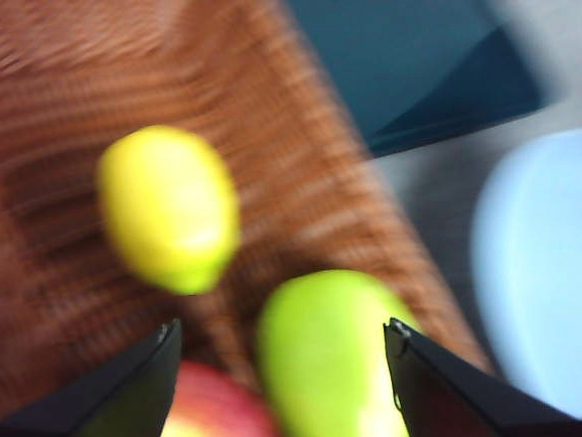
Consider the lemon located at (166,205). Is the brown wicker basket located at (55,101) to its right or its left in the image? left
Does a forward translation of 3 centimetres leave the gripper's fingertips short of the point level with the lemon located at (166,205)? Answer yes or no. yes
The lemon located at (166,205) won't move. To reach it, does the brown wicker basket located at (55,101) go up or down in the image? down
